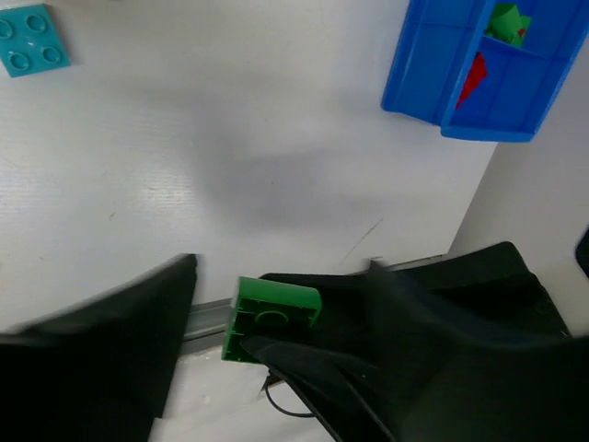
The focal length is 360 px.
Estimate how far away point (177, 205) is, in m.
0.31
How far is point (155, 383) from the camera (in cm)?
10.8
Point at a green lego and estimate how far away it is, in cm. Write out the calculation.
Pixel: (269, 308)
Opposite edges: (230, 317), (306, 330)
Size in pixels = sqrt((306 - 230)**2 + (330 - 317)**2) = 77 px
Physical size ~ 3.1 cm
Distance from the camera = focal length * physical size / size in pixels = 360 * 3.1 / 77 = 14.5 cm
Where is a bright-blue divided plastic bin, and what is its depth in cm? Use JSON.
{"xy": [443, 34], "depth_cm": 31.8}
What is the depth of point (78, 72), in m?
0.23
